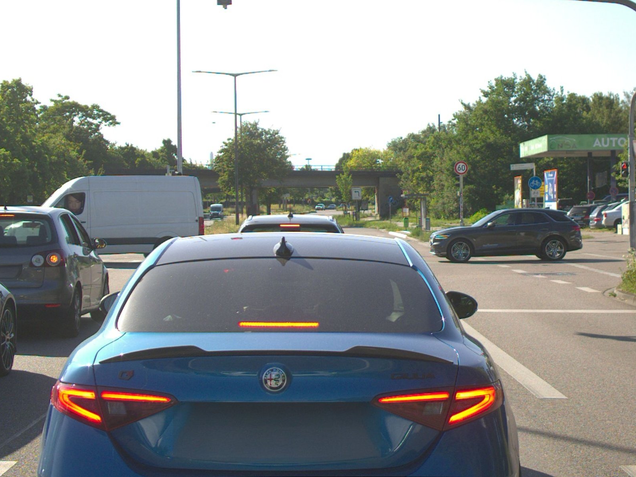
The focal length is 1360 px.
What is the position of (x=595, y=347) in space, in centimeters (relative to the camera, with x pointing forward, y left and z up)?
(1579, -322, -126)

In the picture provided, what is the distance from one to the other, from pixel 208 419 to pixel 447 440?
0.81 metres

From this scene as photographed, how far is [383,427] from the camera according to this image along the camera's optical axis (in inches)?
183

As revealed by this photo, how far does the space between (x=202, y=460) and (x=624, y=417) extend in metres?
6.49

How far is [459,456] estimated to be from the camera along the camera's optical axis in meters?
4.63

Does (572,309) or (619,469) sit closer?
(619,469)

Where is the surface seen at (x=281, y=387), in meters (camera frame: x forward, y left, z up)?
(4.56, 0.12, -0.49)

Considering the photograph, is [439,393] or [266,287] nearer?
[439,393]

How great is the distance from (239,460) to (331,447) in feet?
1.06

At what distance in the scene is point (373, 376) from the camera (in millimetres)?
4585

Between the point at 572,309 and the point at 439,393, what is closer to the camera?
the point at 439,393

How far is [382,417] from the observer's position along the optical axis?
445 cm

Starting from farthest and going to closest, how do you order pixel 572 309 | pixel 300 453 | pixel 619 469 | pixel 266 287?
pixel 572 309 > pixel 619 469 > pixel 266 287 > pixel 300 453

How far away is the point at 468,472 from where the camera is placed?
4.60 meters

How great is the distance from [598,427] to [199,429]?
5773mm

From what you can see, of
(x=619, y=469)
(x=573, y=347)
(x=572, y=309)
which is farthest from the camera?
(x=572, y=309)

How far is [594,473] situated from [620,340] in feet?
28.9

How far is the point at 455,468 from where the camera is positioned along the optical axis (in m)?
4.62

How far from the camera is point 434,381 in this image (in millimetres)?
4644

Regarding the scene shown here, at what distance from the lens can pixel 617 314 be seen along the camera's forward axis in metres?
20.7

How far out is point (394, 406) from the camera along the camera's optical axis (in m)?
4.57

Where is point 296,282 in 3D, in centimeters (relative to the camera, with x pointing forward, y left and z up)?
(506, 8, -16)

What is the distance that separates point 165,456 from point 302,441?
0.47 meters
